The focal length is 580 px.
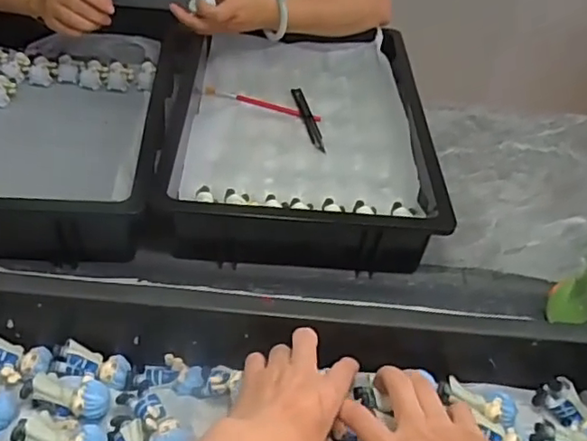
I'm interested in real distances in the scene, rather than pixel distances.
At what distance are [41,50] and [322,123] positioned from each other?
0.45 meters

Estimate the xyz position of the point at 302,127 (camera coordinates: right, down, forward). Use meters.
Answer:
(0.013, -0.127, 0.797)

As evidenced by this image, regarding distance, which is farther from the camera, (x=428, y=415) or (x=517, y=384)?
(x=517, y=384)

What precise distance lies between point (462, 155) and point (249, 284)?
1.304 ft

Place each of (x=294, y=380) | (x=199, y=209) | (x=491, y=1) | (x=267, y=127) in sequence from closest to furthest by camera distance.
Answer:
(x=294, y=380) → (x=199, y=209) → (x=267, y=127) → (x=491, y=1)

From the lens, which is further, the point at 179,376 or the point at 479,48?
the point at 479,48

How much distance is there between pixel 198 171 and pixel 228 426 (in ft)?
1.35

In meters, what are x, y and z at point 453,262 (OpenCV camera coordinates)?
(0.190, 0.050, 0.690)

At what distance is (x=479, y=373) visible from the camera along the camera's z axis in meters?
0.51

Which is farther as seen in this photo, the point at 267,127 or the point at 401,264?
the point at 267,127

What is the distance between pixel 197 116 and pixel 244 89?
10.5 cm

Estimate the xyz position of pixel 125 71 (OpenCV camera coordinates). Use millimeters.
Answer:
(-251, -223, 875)

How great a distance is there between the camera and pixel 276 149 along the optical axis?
760mm

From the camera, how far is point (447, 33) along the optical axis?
1.99 meters

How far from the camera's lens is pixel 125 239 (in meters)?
0.61

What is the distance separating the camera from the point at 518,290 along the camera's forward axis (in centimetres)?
66.3

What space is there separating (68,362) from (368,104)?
542 mm

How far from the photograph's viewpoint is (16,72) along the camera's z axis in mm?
839

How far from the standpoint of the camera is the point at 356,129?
2.625 ft

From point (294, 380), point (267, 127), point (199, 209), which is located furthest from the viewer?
point (267, 127)

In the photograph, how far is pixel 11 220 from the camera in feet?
1.91

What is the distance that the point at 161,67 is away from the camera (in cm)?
77.4

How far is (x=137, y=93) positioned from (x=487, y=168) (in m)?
0.52
